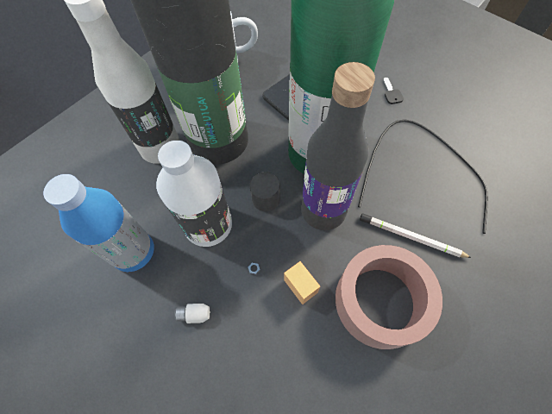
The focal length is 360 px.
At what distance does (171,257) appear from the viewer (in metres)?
0.45

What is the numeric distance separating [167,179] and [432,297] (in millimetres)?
296

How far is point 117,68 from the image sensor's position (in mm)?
374

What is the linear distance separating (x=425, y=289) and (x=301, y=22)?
29.2 centimetres

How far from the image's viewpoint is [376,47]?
0.32 metres

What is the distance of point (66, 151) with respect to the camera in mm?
528

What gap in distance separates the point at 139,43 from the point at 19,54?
25.65 inches

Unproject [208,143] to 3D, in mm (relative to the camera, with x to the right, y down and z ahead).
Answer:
(-88, -82, 468)

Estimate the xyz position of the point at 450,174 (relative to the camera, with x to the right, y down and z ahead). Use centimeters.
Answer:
(24.1, -4.5, 49.8)

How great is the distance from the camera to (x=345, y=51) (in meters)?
0.31

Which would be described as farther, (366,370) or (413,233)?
(413,233)

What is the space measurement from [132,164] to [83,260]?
14.7cm

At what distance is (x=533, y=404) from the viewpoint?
0.38m

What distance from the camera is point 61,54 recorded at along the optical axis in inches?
77.37

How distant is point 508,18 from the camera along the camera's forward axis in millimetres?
2024

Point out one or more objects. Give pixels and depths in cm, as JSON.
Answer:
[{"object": "plug", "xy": [192, 313], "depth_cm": 40.2}, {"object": "bottle", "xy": [337, 149], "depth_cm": 32.2}]

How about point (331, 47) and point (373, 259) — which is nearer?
point (331, 47)

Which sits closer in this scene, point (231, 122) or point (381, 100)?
point (231, 122)
